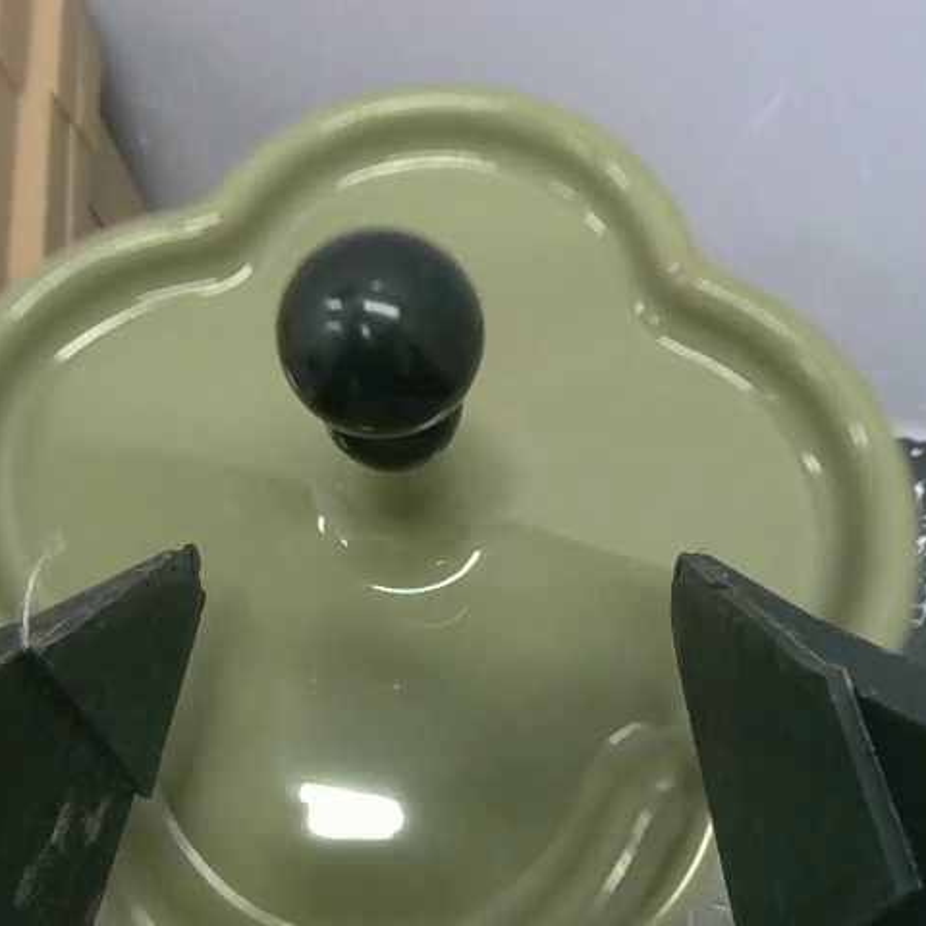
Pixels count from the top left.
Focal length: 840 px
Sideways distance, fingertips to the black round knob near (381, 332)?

Left by 0.4 cm

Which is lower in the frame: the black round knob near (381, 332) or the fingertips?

The fingertips

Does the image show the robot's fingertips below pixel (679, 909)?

No

